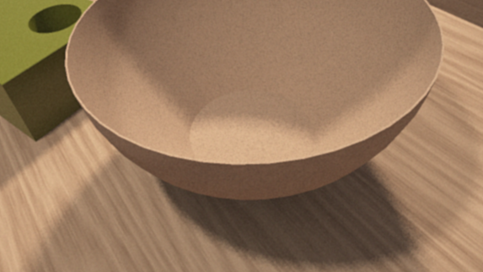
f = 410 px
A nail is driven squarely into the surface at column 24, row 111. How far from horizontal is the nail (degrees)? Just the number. 0
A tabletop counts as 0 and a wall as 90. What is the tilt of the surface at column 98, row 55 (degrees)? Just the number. 73
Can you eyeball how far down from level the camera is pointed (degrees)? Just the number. 49
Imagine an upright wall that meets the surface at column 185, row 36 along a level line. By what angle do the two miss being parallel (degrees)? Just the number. 35
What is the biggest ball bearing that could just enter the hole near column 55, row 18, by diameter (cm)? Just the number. 5.1
